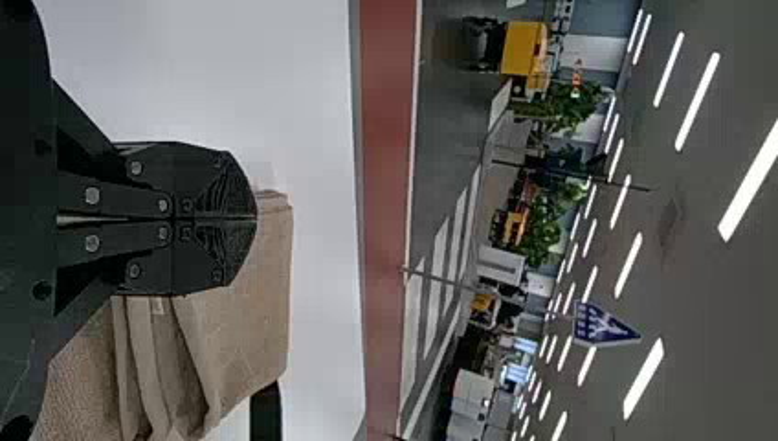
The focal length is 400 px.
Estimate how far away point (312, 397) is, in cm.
62.4
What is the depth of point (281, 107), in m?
0.398
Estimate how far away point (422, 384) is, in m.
6.436
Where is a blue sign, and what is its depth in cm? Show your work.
Pixel: (600, 331)
Edges: (573, 323), (635, 329)
Size in the image = √((635 − 573)² + (329 − 323)²) = 62 px
Real size ≈ 48.0 cm
Depth = focal length × real size / size in the image = 400 × 48.0 / 62 = 309.7 cm
